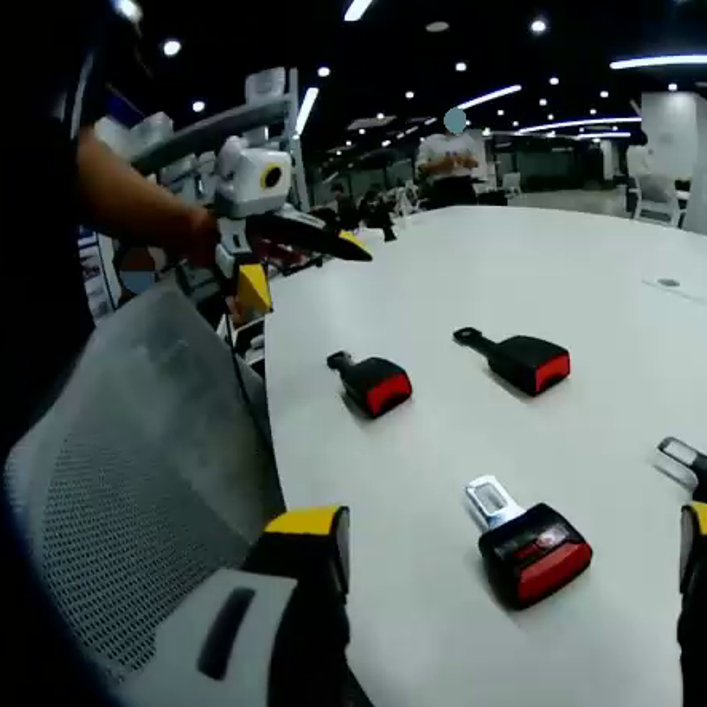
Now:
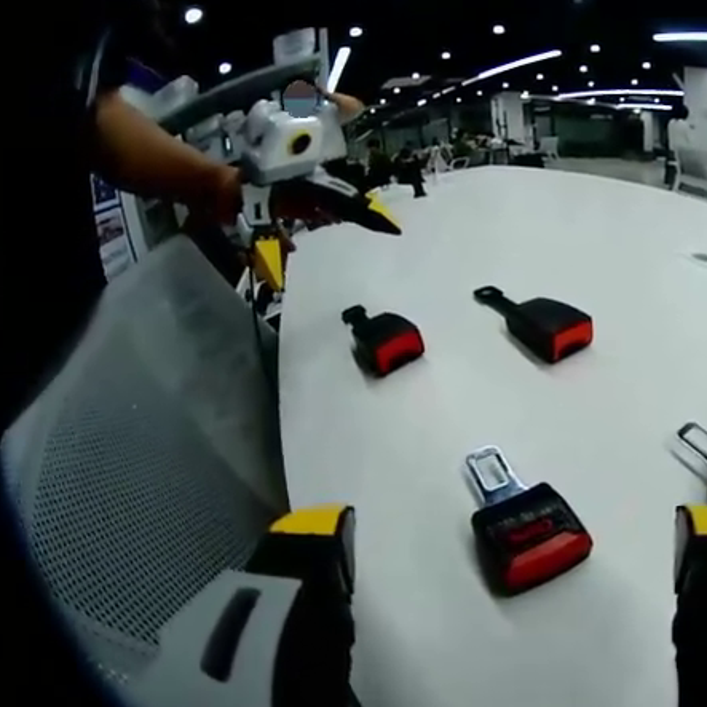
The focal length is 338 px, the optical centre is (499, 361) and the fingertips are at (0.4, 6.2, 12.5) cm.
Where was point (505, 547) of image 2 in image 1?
[513, 563]
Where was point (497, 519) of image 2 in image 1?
[502, 539]
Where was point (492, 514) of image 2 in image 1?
[497, 535]
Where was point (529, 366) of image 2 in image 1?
[512, 400]
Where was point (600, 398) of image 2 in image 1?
[582, 423]
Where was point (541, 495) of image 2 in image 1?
[540, 514]
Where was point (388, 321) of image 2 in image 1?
[375, 365]
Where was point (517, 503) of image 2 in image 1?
[520, 523]
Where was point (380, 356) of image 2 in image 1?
[371, 399]
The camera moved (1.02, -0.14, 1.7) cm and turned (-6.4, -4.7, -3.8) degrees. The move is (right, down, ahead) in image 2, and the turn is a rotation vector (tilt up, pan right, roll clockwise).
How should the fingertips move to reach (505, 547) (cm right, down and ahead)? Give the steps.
In image 1: (513, 563)
Lens distortion: too large to triangulate
Estimated depth ≈ 13.5 cm
Right of the camera ≈ 0.3 cm
Down from the camera ≈ 8.3 cm
From the fingertips = (right, down, depth) - fingertips = (0.3, 8.3, 13.5) - (0.4, 6.2, 12.5) = (-0.1, 2.1, 1.0) cm
Is that point where the fingertips would close? no
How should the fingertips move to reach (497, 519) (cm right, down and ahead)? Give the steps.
In image 1: (502, 539)
Lens distortion: too large to triangulate
Estimated depth ≈ 14.4 cm
Right of the camera ≈ -0.1 cm
Down from the camera ≈ 7.3 cm
From the fingertips = (right, down, depth) - fingertips = (-0.1, 7.3, 14.4) - (0.4, 6.2, 12.5) = (-0.5, 1.1, 1.9) cm
Is that point where the fingertips would close? no
